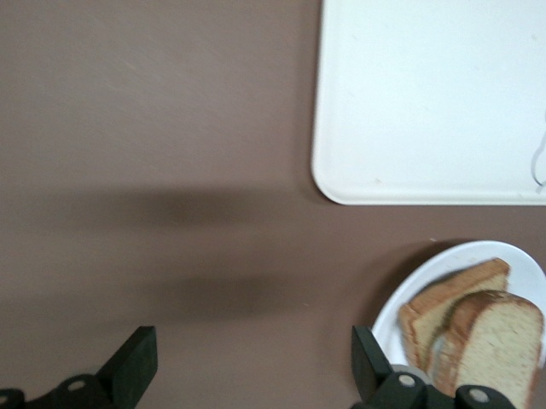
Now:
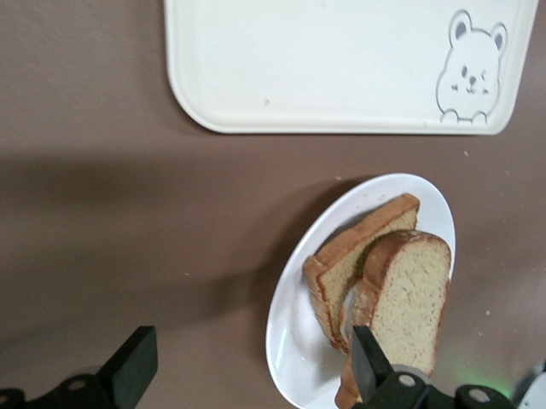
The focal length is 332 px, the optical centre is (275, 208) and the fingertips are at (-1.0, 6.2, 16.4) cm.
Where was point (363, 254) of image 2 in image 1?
[452, 307]
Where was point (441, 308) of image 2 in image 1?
[534, 372]
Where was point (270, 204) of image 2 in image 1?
[373, 258]
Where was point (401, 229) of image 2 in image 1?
[490, 290]
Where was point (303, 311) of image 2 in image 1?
[394, 350]
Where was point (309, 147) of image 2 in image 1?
[409, 215]
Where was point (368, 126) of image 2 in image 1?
[462, 198]
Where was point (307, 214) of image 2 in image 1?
[403, 268]
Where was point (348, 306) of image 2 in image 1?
[436, 351]
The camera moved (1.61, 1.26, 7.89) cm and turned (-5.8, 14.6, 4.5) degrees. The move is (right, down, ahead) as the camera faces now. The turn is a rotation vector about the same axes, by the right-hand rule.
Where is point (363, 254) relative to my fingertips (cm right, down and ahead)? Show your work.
Match in image 1: (452, 307)
Lens distortion: small
Corrected for the turn = (452, 307) rotated by (5.8, -14.6, -4.5) degrees = (357, 254)
Disparity in x = 357 - 363 = -6 px, too small to triangulate
Depth by eye ≈ 25.7 cm
Right of the camera = (x - centre x) × depth / focal length = (363 - 275) × 25.7 / 332 = 6.8 cm
Down from the camera = (y - centre y) × depth / focal length = (254 - 208) × 25.7 / 332 = 3.6 cm
From the fingertips = (right, down, depth) - fingertips = (6.8, 3.6, 25.7) - (-1.0, 6.2, 16.4) = (7.8, -2.6, 9.3) cm
Between the fingers? no
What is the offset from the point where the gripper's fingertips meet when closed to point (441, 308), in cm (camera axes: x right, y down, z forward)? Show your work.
Match in image 1: (534, 372)
Lens distortion: small
Corrected for the turn = (534, 372) rotated by (5.8, -14.6, -4.5) degrees = (420, 298)
Disparity in x = 420 - 441 = -21 px
Pixels from centre = 420 - 275 = 145 px
Depth = (focal length × move right - pixels from centre × move ahead) / disparity = (332 × 1.61 - 145 × 7.89) / (-21) = (534.52 - 1144.05) / (-21) = -609.53 / (-21) = 29.0 cm
Right of the camera ≈ 14.6 cm
Down from the camera ≈ 8.9 cm
From the fingertips = (right, down, depth) - fingertips = (14.6, 8.9, 29.0) - (-1.0, 6.2, 16.4) = (15.6, 2.7, 12.6) cm
Between the fingers? no
